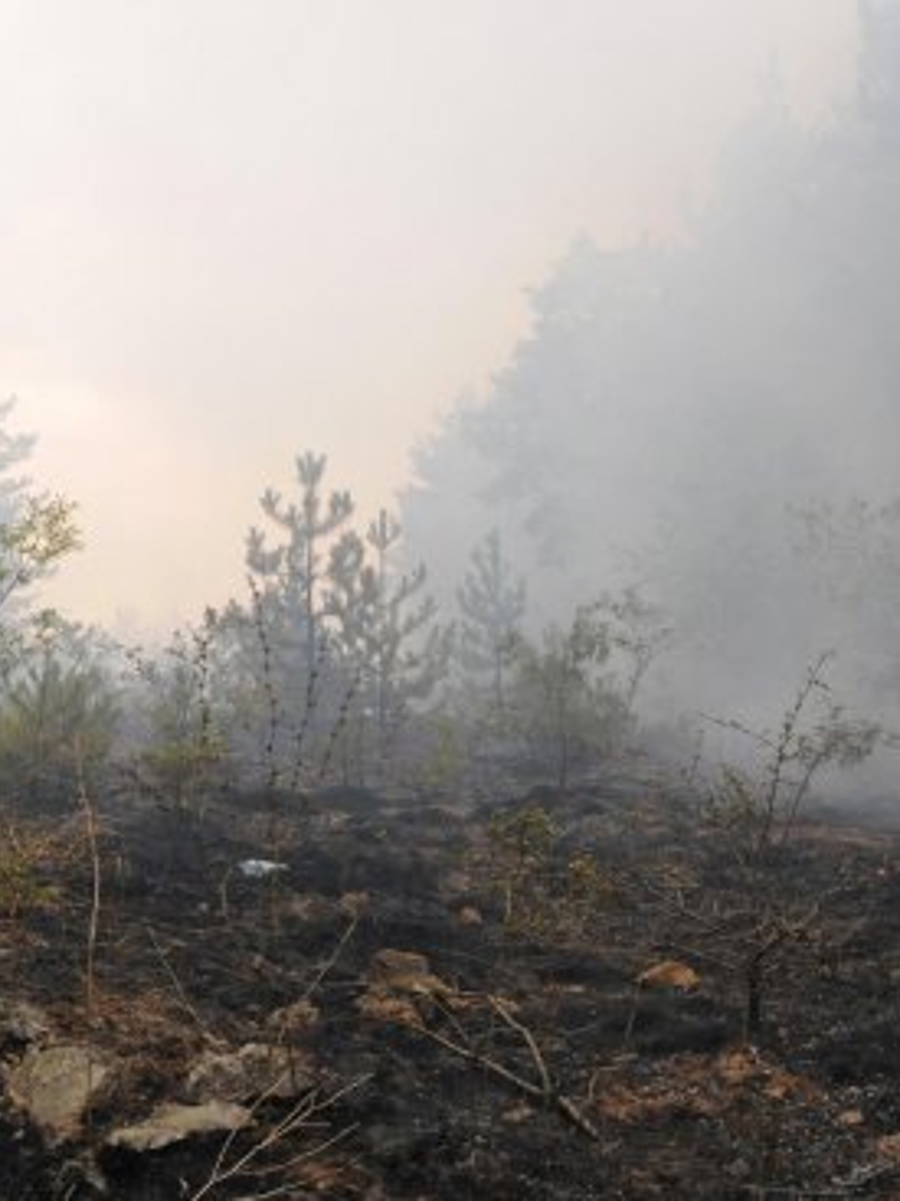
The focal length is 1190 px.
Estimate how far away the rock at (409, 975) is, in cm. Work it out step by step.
Edges: (368, 979), (450, 987)
True size ≈ 37.5 cm
Size in the image = √((450 - 368)² + (987 - 979)²) = 82 px
Depth = focal length · true size / size in the image = 1190 · 37.5 / 82 = 544.2 cm
